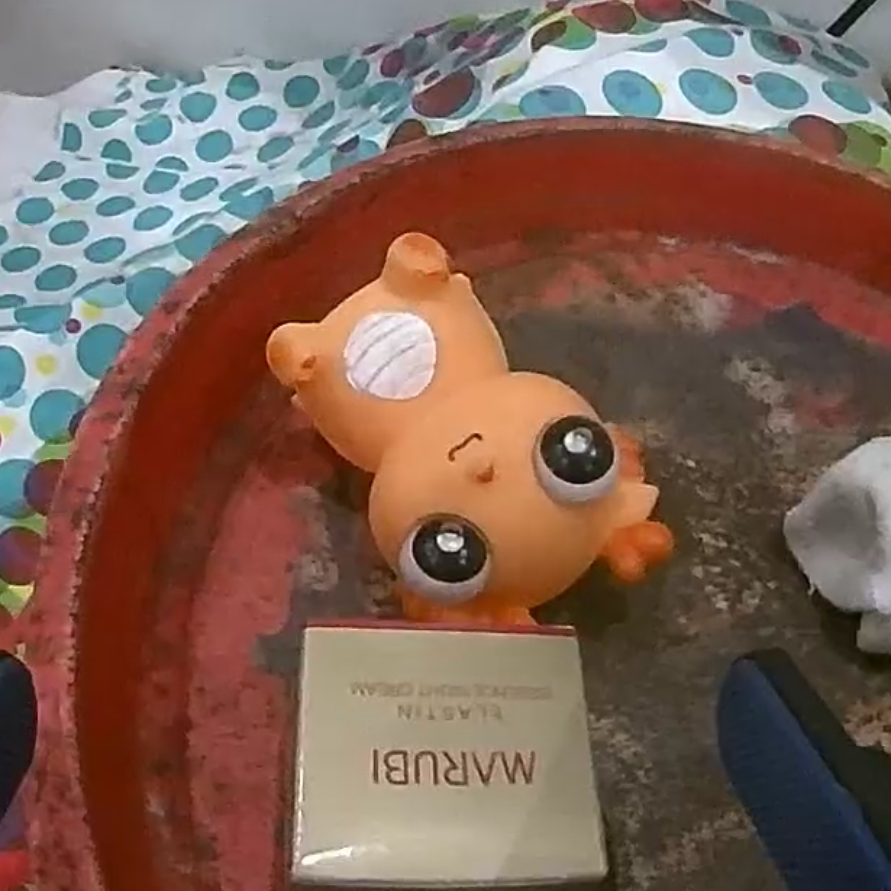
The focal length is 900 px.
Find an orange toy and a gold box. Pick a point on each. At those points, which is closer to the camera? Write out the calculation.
Orange toy: at (506, 487), depth ~ 15.7 cm
Gold box: at (441, 762), depth ~ 11.7 cm
Depths: 11.7 < 15.7
Closer to the camera: gold box
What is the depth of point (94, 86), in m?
0.60
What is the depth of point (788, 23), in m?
0.37
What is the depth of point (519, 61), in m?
0.35
